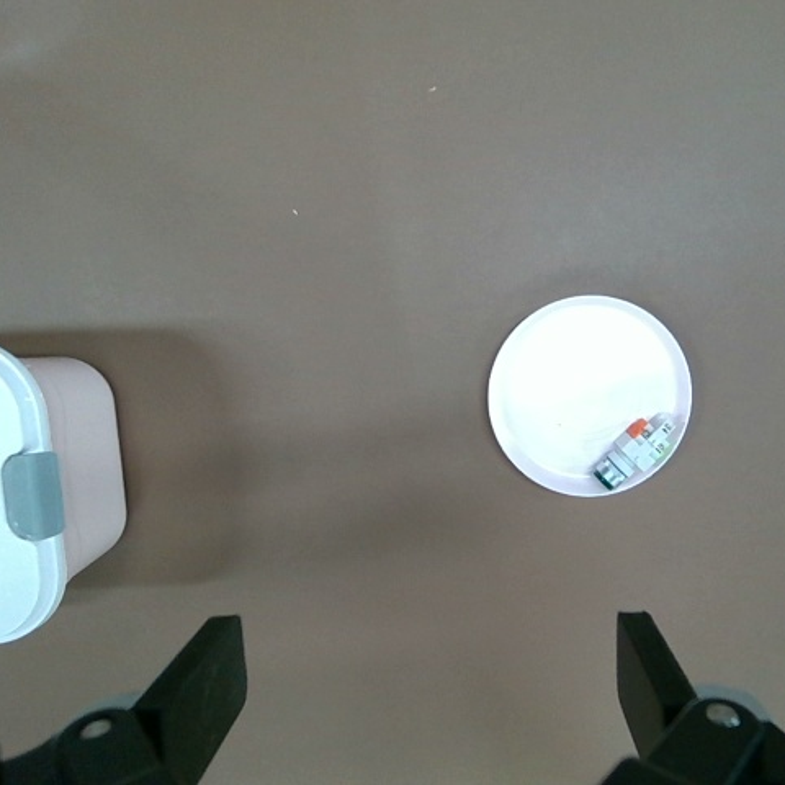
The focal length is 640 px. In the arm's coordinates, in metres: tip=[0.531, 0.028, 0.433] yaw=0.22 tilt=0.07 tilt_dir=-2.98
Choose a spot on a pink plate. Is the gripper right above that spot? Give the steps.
Pink plate: pixel (568, 375)
Going straight down, the gripper lands at: (490, 409)
Offset right in the image ≈ 0.072 m
Offset up in the image ≈ 0.029 m
Image right, in the arm's axes = (cos(yaw), sin(yaw)) = (cos(0.22), sin(0.22)) = (0.976, 0.218)
Image up, in the arm's axes = (-sin(yaw), cos(yaw)) = (-0.218, 0.976)
Move = offset right × image right + offset up × image up = 0.072 × (0.976, 0.218) + 0.029 × (-0.218, 0.976) = (0.064, 0.044) m
Goal = tip + move = (0.531, 0.028) + (0.064, 0.044) = (0.595, 0.072) m
Distance to move = √(0.064² + 0.044²) = 0.078 m
Lined up (within 0.02 m)? 0.078 ≥ 0.02, so no
